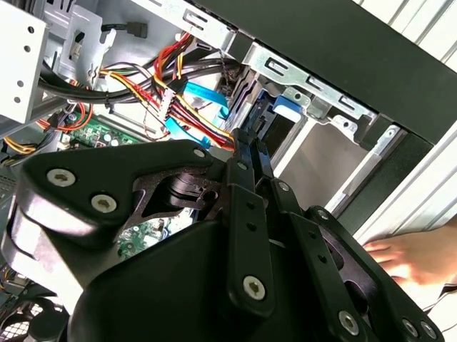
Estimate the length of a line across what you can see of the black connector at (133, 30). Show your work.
Real span ≈ 2.0 cm
Edge pixels: (126, 30), (147, 30)
Apparent span = 147 - 126 = 21 px
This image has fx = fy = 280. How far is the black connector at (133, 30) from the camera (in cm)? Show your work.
Distance from the camera = focal length * real span / apparent span = 280 * 2.0 / 21 = 26.7 cm
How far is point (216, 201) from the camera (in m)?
0.114
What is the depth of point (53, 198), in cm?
6.4
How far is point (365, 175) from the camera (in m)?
0.175
